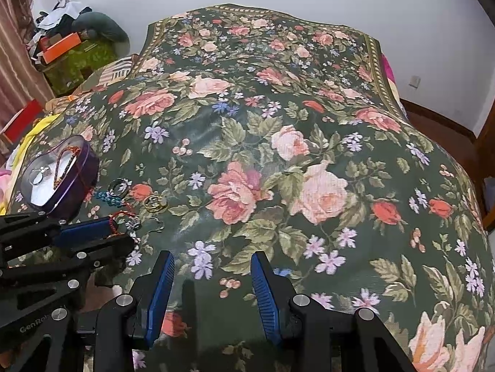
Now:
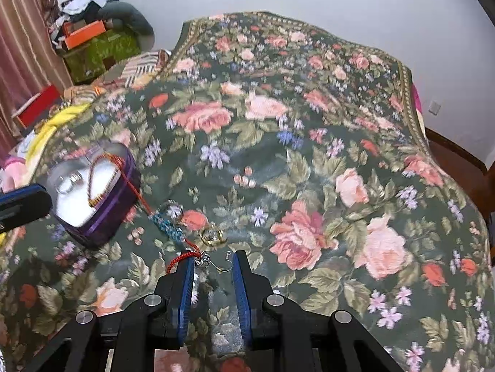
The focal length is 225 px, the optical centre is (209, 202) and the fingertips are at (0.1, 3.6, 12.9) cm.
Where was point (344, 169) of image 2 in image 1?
[281, 127]
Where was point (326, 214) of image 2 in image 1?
[264, 170]
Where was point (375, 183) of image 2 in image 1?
[318, 136]
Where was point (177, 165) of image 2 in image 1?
[126, 147]
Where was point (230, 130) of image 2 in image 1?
[171, 110]
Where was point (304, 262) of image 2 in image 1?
[239, 216]
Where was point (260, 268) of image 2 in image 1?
[196, 224]
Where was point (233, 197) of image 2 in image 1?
[173, 166]
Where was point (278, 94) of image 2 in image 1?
[225, 74]
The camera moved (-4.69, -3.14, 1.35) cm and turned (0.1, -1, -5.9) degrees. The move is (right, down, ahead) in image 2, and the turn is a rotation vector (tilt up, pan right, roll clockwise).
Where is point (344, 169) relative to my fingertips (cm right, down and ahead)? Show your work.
Match in image 1: (281, 127)
Lens distortion: too large to triangulate
Depth by eye ≈ 17.5 cm
Right of the camera ≈ 12.3 cm
Down from the camera ≈ -3.0 cm
Offset = (right, down, depth) - fingertips = (12.3, -3.0, 17.5) - (0.1, 3.6, 12.9) = (12.2, -6.6, 4.6) cm
Between the fingers? no
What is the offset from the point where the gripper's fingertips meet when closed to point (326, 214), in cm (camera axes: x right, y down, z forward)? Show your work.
Match in image 1: (264, 170)
Lens distortion: too large to triangulate
Depth by eye ≈ 16.9 cm
Right of the camera ≈ 9.8 cm
Down from the camera ≈ 1.0 cm
Offset = (right, down, depth) - fingertips = (9.8, 1.0, 16.9) - (0.1, 3.6, 12.9) = (9.7, -2.6, 4.0) cm
Between the fingers? no
